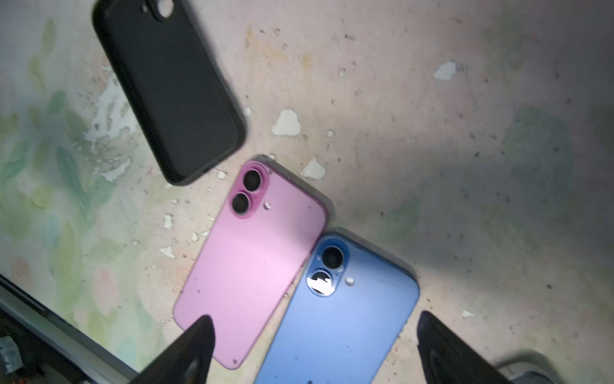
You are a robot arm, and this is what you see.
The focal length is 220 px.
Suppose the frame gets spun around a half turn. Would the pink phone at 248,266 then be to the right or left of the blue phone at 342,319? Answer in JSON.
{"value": "right"}
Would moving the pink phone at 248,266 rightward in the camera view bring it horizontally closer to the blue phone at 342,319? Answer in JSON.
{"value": "yes"}
